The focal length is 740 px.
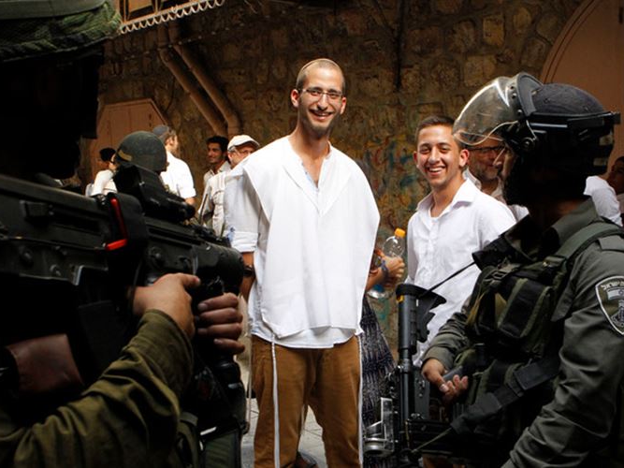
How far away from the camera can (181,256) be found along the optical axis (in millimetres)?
1698

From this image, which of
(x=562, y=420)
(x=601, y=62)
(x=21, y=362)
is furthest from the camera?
(x=601, y=62)

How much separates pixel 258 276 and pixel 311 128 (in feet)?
2.76

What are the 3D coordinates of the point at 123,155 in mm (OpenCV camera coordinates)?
(-1252, -520, 4948)

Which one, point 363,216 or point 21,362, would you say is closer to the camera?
point 21,362

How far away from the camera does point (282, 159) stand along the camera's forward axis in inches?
152

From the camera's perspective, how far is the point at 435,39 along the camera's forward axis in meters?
7.61

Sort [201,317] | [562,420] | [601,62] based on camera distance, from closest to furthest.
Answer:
[201,317], [562,420], [601,62]

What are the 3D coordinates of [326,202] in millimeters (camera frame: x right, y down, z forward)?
(74, -164, 3874)

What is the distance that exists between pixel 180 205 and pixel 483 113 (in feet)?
3.97

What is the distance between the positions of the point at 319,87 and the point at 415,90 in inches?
159

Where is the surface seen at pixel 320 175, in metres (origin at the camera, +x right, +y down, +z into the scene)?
(0.05, -0.31, 3.95)

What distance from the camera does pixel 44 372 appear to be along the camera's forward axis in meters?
1.24

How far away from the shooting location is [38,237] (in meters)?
1.25

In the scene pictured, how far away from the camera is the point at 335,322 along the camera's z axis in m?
3.77

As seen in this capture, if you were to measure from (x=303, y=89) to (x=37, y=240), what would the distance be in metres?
2.93

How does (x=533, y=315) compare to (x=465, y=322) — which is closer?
(x=533, y=315)

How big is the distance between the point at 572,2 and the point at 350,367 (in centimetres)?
437

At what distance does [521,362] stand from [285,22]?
25.1ft

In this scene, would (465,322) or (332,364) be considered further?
(332,364)

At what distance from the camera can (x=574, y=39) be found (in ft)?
21.4

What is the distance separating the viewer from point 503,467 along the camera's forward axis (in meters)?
2.12

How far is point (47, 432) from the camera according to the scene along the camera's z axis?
4.00 feet
